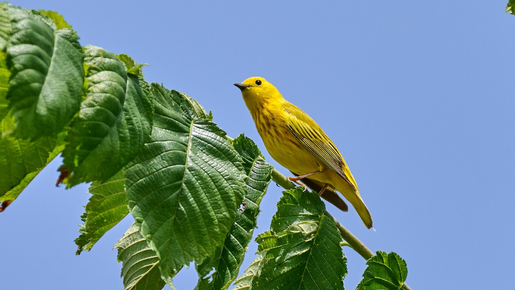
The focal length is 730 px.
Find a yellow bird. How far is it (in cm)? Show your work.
Pixel: (301, 146)
Edge pixels: (243, 82), (371, 226)
Apparent size = √((371 − 243)² + (226 − 82)²) = 193 px
Real size ≈ 11.3 cm
Distance from the camera = focal length × real size / apparent size = 730 × 11.3 / 193 = 42.7 cm
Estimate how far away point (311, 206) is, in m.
0.282
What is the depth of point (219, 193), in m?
0.234
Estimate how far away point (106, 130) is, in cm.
21.7
